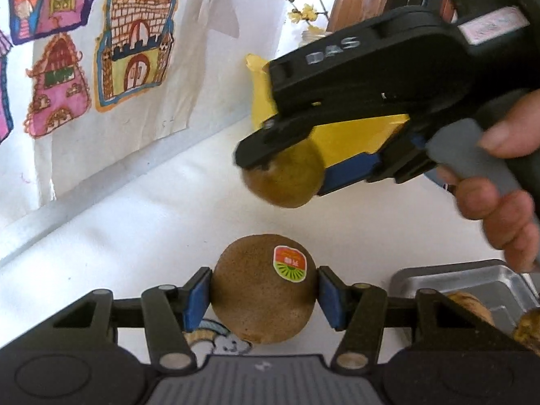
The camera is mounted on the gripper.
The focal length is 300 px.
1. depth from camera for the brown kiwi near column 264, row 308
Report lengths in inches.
The depth is 4.7 in.
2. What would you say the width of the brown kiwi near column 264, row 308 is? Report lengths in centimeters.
4.8 cm
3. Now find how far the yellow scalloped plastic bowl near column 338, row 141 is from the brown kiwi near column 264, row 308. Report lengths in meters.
Close to 0.224 m.
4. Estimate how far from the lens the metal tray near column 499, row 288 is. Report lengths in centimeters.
Looks like 23.8 cm.
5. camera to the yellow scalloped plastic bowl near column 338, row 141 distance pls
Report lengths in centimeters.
Approximately 30.1 cm.
